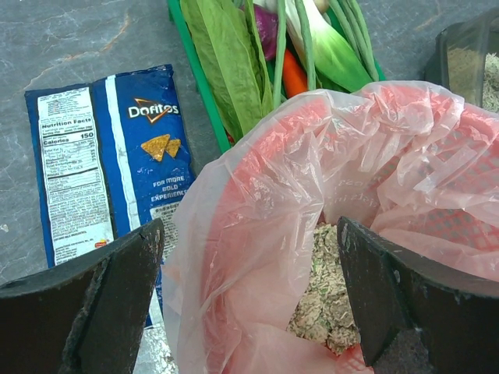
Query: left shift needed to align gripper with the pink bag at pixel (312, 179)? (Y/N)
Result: N
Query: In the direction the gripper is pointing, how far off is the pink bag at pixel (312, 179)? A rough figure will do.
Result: Measured along the approach axis, the fingertips are short of the pink bag at pixel (312, 179) by 4 centimetres.
